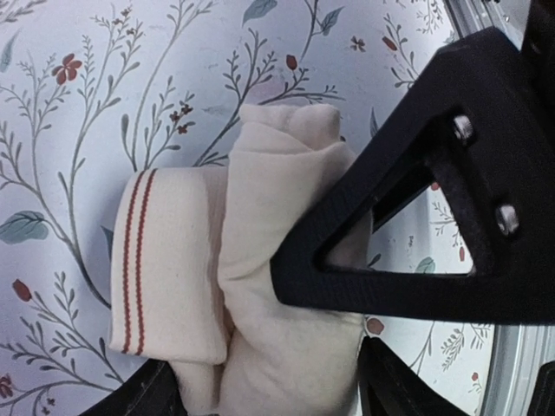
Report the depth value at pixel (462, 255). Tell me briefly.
The range from the camera to pixel (462, 255) is 14.2 cm.

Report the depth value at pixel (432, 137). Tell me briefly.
The range from the camera to pixel (432, 137) is 6.2 cm.

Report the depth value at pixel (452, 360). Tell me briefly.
The range from the camera to pixel (452, 360) is 13.3 cm.

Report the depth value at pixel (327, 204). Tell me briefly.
The range from the camera to pixel (327, 204) is 7.4 cm.

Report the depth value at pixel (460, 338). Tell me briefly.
The range from the camera to pixel (460, 338) is 13.6 cm.

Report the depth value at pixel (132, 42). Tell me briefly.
The range from the camera to pixel (132, 42) is 10.4 cm.

